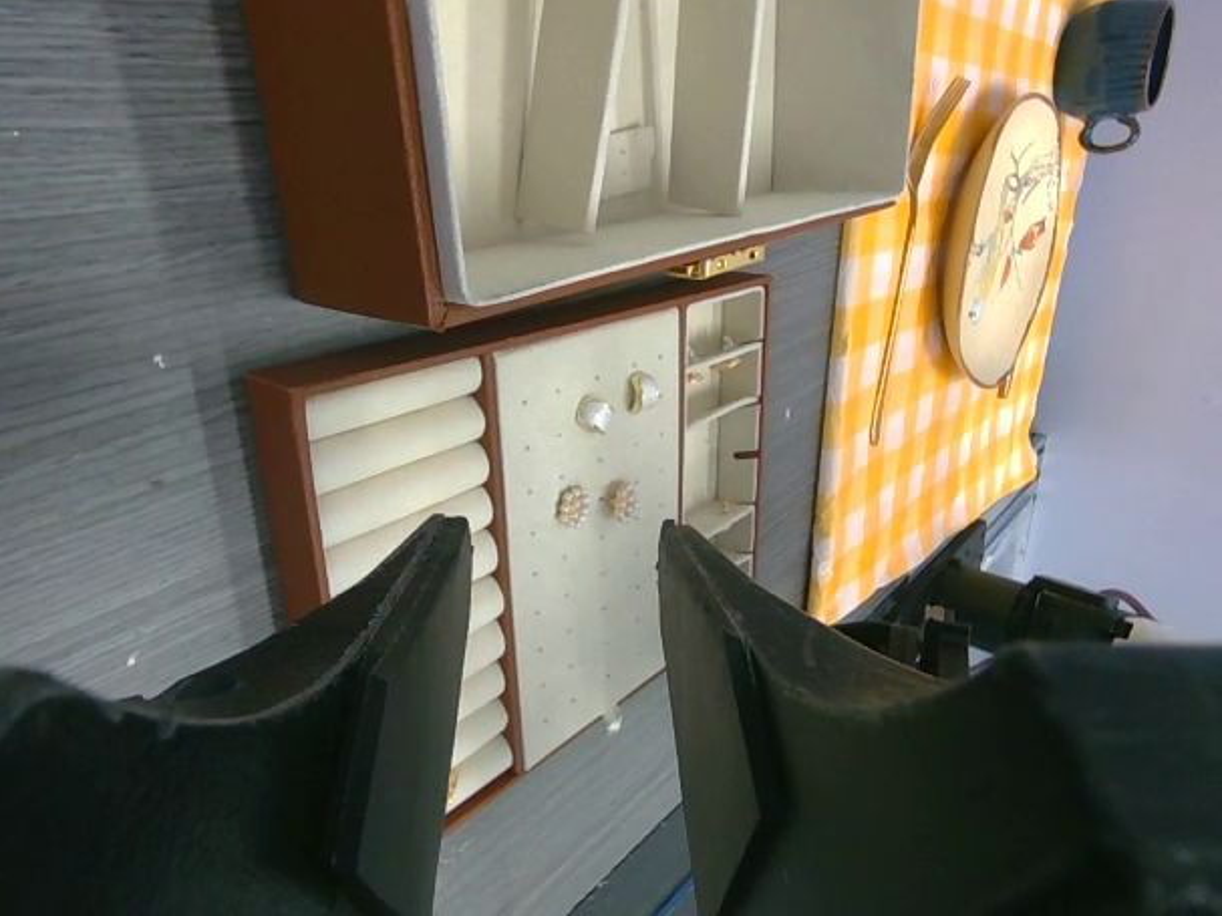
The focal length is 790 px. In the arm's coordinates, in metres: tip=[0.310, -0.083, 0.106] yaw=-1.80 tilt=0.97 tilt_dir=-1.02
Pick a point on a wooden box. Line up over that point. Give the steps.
Wooden box: at (508, 129)
Where the gripper would land: (346, 455)
Offset right in the image ≈ 0.066 m
Offset up in the image ≈ 0.084 m
Image right, in the arm's axes = (cos(yaw), sin(yaw)) = (cos(-1.80), sin(-1.80)) = (-0.227, -0.974)
Image up, in the arm's axes = (-sin(yaw), cos(yaw)) = (0.974, -0.227)
Move = offset right · image right + offset up · image up = 0.066 · (-0.227, -0.974) + 0.084 · (0.974, -0.227) = (0.067, -0.083) m
Goal = tip + move = (0.310, -0.083) + (0.067, -0.083) = (0.377, -0.166) m
Distance to move = √(0.067² + (-0.083)²) = 0.107 m
Already lined up (within 0.02 m)? 0.107 ≥ 0.02, so no
